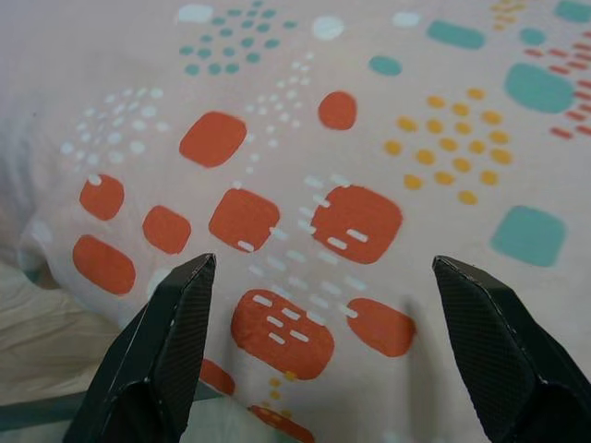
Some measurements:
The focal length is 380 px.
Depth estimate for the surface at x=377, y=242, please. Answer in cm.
15.5
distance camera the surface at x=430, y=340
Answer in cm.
14.5
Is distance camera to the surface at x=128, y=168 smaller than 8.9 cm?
No.
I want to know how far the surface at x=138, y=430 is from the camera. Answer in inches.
2.6
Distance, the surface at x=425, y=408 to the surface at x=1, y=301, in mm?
364
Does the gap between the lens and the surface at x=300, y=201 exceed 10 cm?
Yes.
